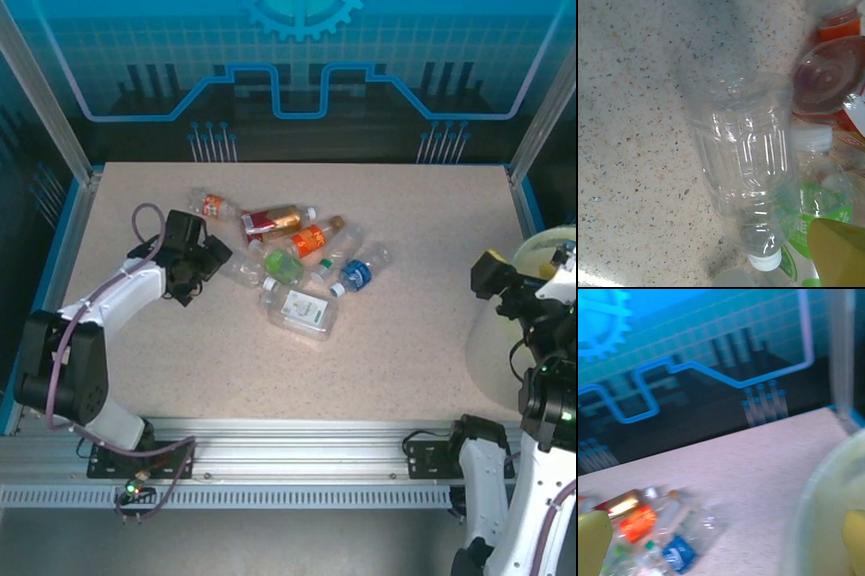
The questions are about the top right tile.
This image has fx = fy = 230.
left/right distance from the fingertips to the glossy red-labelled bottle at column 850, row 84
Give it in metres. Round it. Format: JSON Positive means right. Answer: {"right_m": 0.11}
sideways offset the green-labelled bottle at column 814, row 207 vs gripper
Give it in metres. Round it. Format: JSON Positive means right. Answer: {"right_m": 0.10}
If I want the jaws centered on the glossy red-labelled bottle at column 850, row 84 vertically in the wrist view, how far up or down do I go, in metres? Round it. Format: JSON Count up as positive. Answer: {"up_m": 0.04}
